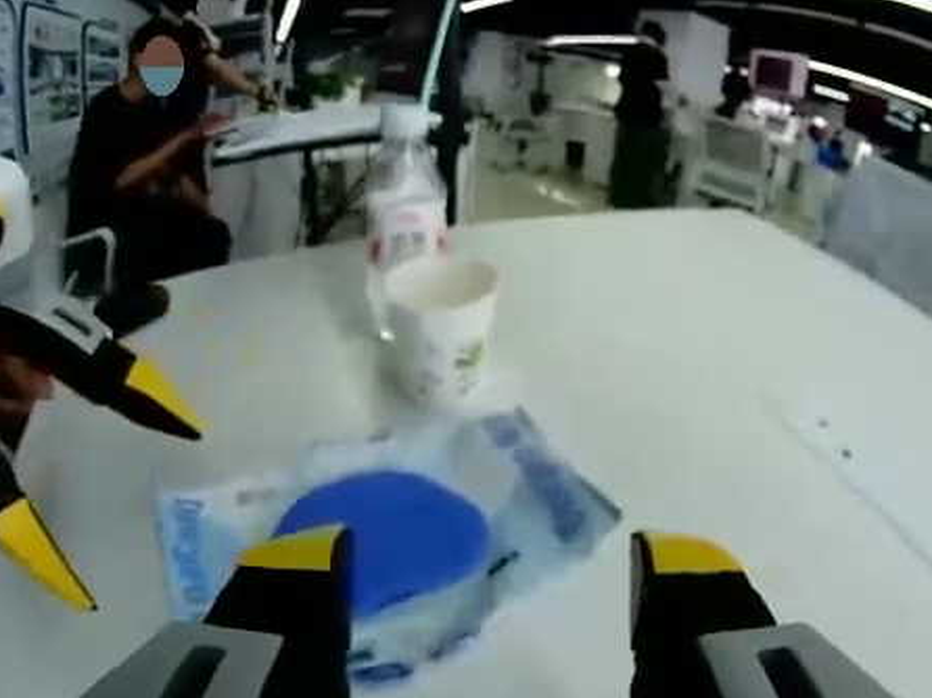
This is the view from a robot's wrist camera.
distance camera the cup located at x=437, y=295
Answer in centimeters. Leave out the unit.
29.1
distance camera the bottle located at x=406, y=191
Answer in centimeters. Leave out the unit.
28.0
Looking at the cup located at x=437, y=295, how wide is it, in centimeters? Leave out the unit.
5.6
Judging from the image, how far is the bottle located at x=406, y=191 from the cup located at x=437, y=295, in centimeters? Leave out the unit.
7.3
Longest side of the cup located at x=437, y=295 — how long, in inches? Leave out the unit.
3.7
